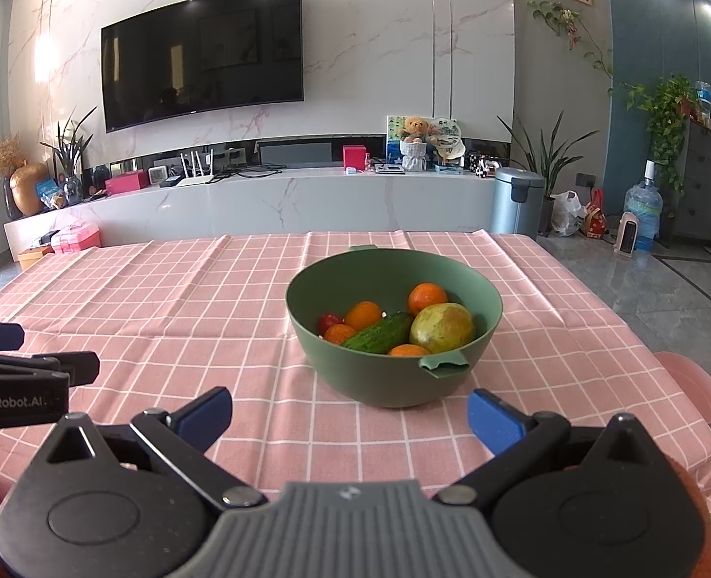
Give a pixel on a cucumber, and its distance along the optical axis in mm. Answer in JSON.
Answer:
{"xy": [381, 334], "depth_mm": 315}

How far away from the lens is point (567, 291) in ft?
1.605

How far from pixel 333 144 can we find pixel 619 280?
1.672 m

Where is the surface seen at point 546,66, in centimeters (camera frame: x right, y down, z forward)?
(114.9, -135.4, 168.3)

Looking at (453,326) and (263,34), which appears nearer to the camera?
(453,326)

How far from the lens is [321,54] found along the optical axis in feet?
5.442

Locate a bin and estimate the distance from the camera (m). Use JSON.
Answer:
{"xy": [518, 202], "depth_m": 1.482}

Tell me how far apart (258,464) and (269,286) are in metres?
0.295

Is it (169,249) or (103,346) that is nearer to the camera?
(103,346)

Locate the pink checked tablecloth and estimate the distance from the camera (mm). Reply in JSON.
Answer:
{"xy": [161, 307], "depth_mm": 456}

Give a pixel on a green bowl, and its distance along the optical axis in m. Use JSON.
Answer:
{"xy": [396, 380], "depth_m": 0.260}

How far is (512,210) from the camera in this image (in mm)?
1514

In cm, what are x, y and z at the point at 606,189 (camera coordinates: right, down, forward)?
(171.5, -69.9, 201.2)

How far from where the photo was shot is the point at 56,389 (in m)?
0.107

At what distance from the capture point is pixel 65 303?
46.7 cm

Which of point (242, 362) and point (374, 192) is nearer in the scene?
point (242, 362)

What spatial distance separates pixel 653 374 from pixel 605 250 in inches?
73.01

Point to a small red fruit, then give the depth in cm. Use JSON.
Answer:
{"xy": [328, 322], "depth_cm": 36.9}

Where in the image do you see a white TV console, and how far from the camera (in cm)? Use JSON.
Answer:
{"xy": [283, 204], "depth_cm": 180.6}

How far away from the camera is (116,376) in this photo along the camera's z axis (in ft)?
1.075

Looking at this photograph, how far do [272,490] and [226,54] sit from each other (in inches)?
79.07

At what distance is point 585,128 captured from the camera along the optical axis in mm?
1852

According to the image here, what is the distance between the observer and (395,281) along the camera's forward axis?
415 mm
